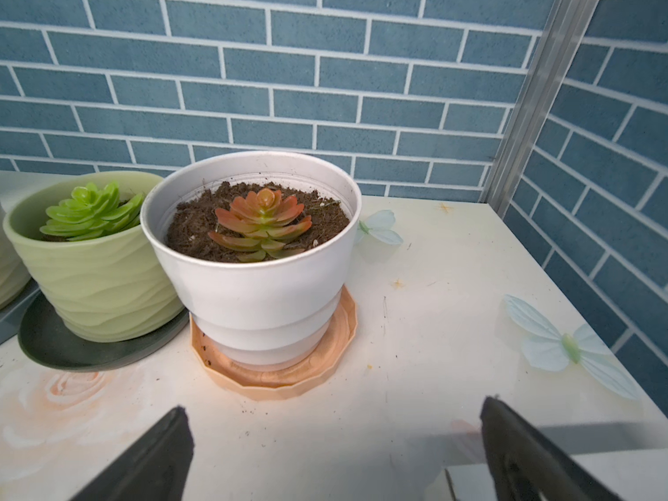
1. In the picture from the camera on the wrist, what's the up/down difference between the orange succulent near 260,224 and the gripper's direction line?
up: 0.014 m
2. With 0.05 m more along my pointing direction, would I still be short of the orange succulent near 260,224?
yes
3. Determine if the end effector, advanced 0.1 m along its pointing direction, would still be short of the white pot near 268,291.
no
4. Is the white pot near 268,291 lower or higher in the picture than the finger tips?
higher
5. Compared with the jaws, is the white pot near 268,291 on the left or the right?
left
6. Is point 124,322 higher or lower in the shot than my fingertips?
higher
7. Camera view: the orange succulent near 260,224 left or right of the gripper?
left
